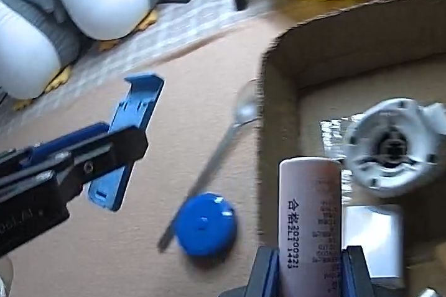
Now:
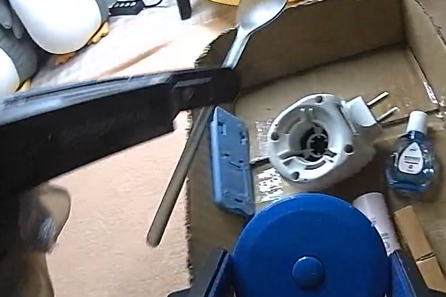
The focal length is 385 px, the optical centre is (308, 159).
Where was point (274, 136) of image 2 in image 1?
[352, 140]
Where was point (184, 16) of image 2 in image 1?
[239, 7]
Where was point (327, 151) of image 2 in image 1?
[406, 159]
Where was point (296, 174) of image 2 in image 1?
[373, 181]
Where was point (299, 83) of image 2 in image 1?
[367, 84]
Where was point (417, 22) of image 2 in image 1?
out of view
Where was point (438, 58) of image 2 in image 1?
out of view
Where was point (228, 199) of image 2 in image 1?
hidden
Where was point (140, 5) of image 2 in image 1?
out of view
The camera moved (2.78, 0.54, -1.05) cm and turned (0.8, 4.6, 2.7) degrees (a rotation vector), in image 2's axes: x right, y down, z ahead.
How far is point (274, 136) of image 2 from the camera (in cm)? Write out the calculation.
Same point in image 1: (352, 140)
Lens distortion: small
With the camera's turn undone = (352, 140) rotated by (-0.8, -4.6, -2.7) degrees = (320, 144)
Parallax in x = 320 - 274 = 46 px
Pixels from centre = 320 - 308 = 12 px
Depth = (focal length * move right - pixels from centre * move ahead) / parallax = (385 * 2.78 - 12 * (-1.05)) / 46 = (1070.3 - (-12.6)) / 46 = 1082.9 / 46 = 23.5 cm
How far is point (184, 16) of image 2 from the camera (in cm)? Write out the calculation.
Same point in image 1: (239, 7)
Lens distortion: too large to triangulate
Estimated depth ≈ 42.1 cm
